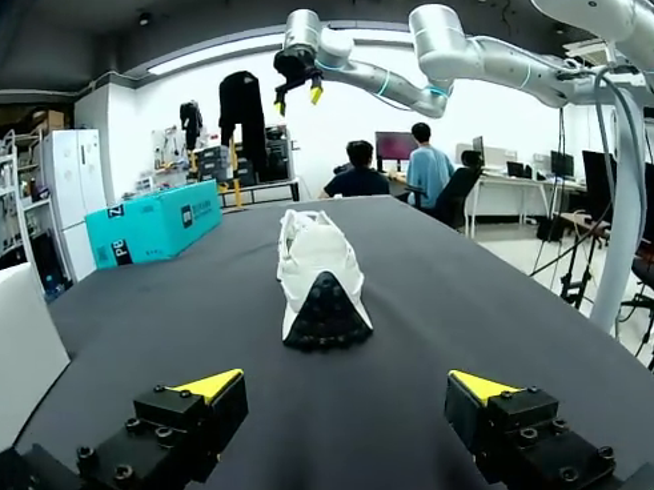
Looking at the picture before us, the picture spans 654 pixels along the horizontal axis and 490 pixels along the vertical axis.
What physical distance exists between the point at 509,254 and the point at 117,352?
3.04 m

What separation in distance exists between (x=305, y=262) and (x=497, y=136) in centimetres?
412.9

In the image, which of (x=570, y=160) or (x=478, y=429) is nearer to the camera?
(x=478, y=429)

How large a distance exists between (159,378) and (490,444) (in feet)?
0.93

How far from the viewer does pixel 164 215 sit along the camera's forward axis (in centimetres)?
58.1

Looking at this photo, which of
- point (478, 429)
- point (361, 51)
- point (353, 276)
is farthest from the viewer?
point (361, 51)

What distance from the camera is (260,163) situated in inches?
100.46

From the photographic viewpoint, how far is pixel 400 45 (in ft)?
9.47

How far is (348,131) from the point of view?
3245mm

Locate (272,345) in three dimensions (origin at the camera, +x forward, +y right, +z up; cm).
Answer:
(27.6, -5.8, -10.3)

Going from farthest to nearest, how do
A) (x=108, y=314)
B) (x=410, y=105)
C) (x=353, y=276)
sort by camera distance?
1. (x=410, y=105)
2. (x=108, y=314)
3. (x=353, y=276)

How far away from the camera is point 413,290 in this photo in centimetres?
36.4

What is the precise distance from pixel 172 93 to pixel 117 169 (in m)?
1.24

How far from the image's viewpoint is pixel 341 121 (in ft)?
10.52

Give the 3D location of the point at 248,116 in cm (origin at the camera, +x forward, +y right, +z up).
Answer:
(224.2, -70.4, 114.1)

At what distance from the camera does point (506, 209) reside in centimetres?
353.7

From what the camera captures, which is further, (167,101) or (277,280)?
(167,101)

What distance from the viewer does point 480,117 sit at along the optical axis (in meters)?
3.16

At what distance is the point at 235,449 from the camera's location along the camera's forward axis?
6.03 inches

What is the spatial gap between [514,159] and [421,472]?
4212 millimetres

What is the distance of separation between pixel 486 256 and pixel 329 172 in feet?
10.10

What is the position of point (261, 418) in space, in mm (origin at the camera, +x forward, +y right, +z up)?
(183, -53, -132)

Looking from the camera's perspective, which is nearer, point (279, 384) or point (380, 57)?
point (279, 384)
